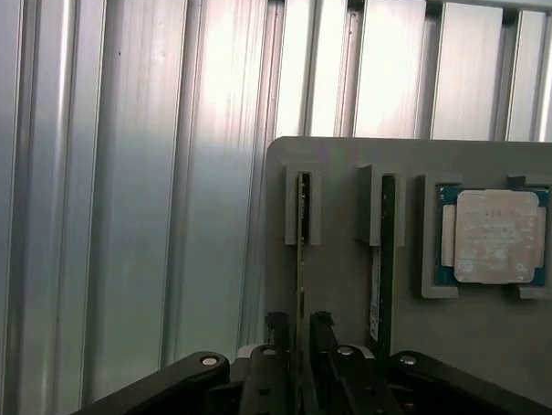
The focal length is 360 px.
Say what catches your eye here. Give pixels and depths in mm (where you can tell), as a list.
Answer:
- ram [302, 251]
- square silver processor [495, 236]: 162 mm
- grey holder [342, 288]: 175 mm

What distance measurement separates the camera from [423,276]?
6.52 inches

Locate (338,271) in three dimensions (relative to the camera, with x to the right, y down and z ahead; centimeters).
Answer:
(3.0, 3.1, 17.5)

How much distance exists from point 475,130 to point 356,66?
69 mm

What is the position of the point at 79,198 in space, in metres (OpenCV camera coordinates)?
(-0.099, -0.004, 0.182)

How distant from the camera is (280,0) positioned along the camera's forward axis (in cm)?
18.3

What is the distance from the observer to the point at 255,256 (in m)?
0.183

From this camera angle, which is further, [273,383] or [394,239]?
[394,239]

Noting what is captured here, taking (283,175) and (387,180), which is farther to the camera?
(283,175)

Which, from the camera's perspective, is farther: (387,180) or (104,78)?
(104,78)

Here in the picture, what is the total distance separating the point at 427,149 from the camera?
17.5 centimetres

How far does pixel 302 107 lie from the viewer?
7.14 inches

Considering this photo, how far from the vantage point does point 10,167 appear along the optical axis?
7.11 inches

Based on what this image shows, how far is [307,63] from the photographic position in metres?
0.181

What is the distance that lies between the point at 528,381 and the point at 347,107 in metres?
0.167

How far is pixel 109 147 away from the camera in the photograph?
0.181 m

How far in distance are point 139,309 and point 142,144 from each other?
0.083 meters

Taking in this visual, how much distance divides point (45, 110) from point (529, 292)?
0.252 m
